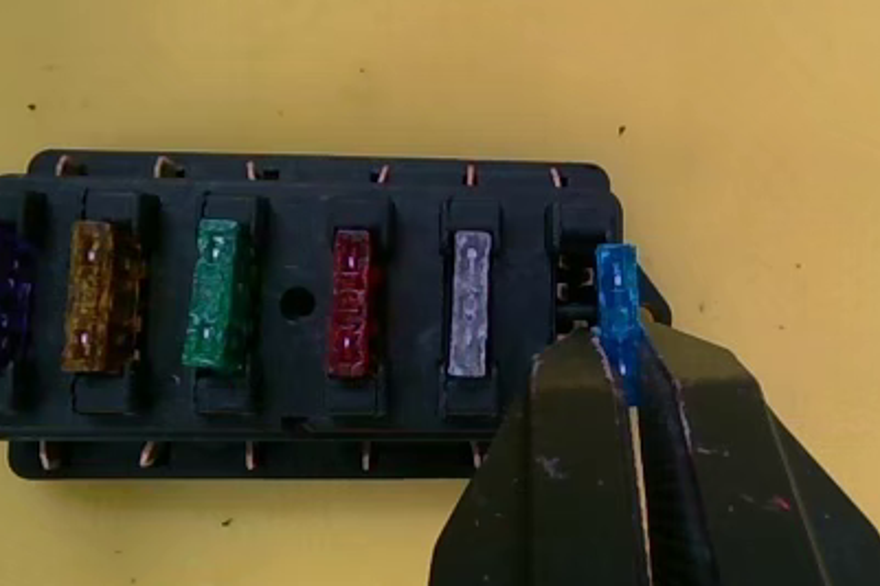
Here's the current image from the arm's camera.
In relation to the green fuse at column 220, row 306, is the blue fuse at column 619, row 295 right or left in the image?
right

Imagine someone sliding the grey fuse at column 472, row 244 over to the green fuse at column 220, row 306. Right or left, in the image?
left

